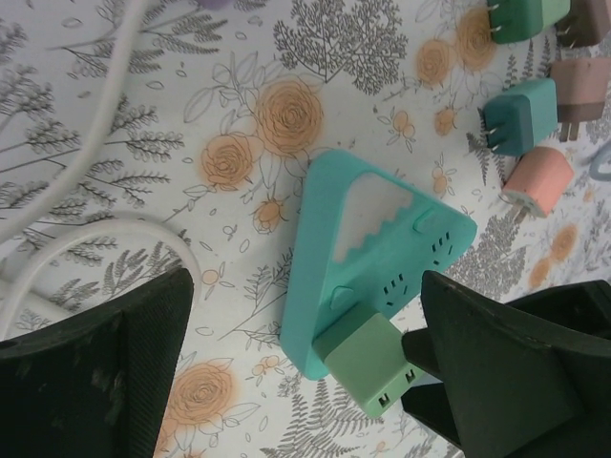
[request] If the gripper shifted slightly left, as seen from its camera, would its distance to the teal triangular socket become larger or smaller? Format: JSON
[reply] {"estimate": "larger"}
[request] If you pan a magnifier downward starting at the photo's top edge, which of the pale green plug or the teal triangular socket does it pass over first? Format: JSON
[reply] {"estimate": "the teal triangular socket"}
